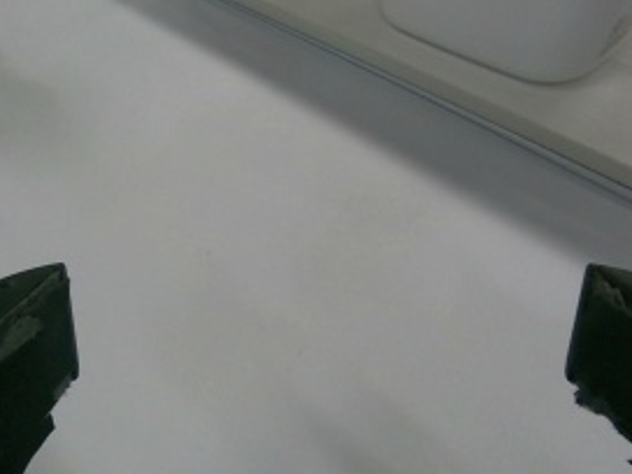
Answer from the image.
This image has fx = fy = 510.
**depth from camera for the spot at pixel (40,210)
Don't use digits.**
nine inches

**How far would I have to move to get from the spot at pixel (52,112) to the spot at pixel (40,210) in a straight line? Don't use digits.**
three inches

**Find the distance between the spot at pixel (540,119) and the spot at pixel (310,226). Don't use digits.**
four inches

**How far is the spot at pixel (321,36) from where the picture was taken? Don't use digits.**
eleven inches

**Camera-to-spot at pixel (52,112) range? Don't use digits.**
eleven inches

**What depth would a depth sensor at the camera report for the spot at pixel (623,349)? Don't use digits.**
three inches

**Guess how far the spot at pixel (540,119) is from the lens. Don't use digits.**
nine inches

